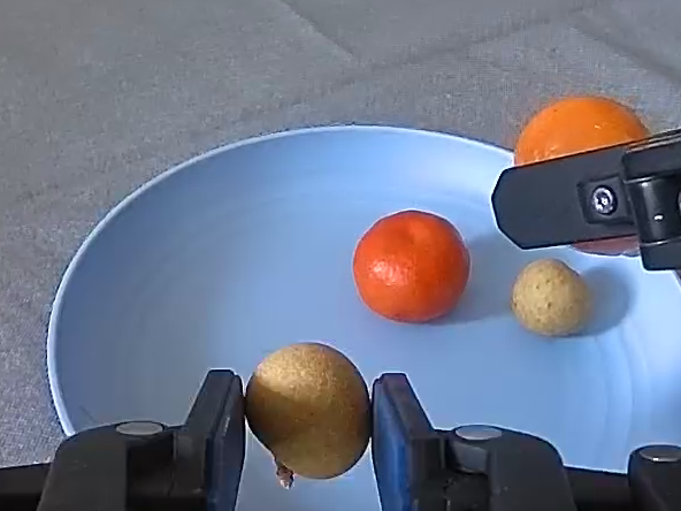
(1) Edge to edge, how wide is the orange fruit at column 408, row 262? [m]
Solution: 0.04
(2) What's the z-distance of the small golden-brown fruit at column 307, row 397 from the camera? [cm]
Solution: 14
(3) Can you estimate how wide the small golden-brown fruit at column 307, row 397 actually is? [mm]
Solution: 20
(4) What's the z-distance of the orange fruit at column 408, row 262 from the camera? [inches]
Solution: 11
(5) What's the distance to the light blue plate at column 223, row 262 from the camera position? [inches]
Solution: 12
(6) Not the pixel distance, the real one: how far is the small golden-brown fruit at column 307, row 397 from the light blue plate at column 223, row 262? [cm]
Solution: 16
